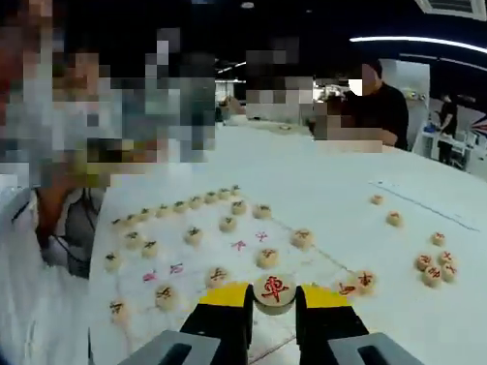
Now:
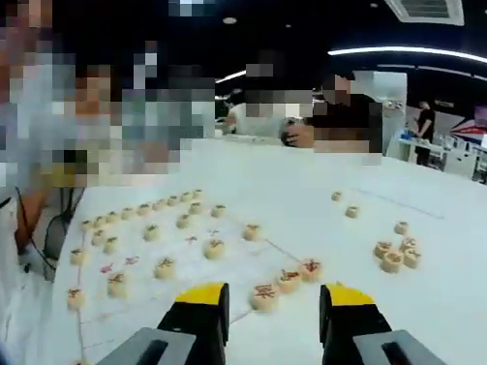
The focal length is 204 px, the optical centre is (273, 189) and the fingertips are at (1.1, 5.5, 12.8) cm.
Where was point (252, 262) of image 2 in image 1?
[305, 273]
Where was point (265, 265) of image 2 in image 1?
[319, 277]
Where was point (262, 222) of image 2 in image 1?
[311, 226]
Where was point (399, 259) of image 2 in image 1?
[438, 274]
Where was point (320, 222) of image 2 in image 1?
[363, 228]
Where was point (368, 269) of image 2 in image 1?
[411, 283]
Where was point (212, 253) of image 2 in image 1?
[265, 262]
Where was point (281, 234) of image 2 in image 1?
[330, 239]
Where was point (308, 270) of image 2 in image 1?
[362, 284]
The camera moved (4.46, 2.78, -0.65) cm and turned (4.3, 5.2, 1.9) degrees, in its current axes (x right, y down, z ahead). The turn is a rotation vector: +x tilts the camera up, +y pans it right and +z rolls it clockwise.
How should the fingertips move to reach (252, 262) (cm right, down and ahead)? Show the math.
In image 1: (305, 273)
Lens distortion: too large to triangulate
Depth ≈ 21.4 cm
Right of the camera ≈ -2.3 cm
Down from the camera ≈ 8.1 cm
From the fingertips = (right, down, depth) - fingertips = (-2.3, 8.1, 21.4) - (1.1, 5.5, 12.8) = (-3.4, 2.6, 8.6) cm
Is that point where the fingertips would close? no
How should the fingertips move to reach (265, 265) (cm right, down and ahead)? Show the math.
In image 1: (319, 277)
Lens distortion: too large to triangulate
Depth ≈ 21.0 cm
Right of the camera ≈ -0.8 cm
Down from the camera ≈ 8.3 cm
From the fingertips = (right, down, depth) - fingertips = (-0.8, 8.3, 21.0) - (1.1, 5.5, 12.8) = (-1.9, 2.8, 8.2) cm
Is that point where the fingertips would close? no
